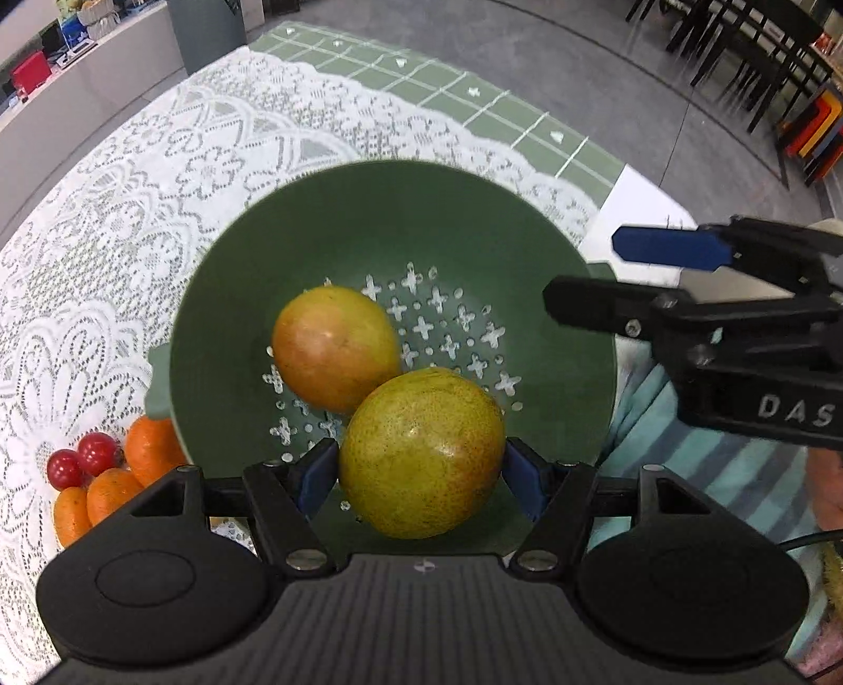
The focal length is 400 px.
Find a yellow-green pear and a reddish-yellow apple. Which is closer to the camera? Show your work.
Yellow-green pear: at (422, 451), depth ~ 12.5 cm
Reddish-yellow apple: at (335, 348), depth ~ 17.5 cm
Depths: 12.5 < 17.5
Closer: yellow-green pear
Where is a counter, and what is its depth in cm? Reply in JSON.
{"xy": [132, 222], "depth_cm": 25.9}
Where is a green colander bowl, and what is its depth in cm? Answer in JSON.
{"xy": [327, 211], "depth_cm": 19.7}
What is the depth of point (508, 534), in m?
0.150
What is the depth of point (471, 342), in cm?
24.7
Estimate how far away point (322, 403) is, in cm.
18.7
